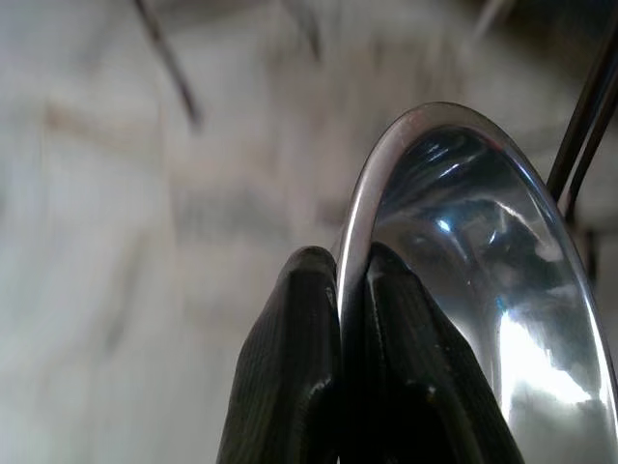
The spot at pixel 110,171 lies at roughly 32.6 in from the camera.
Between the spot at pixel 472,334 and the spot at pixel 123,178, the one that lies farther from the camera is the spot at pixel 123,178.
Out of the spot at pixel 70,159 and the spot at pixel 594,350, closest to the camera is the spot at pixel 594,350.
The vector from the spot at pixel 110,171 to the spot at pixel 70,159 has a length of 3.3 in.
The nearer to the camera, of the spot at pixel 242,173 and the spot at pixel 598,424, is the spot at pixel 598,424.
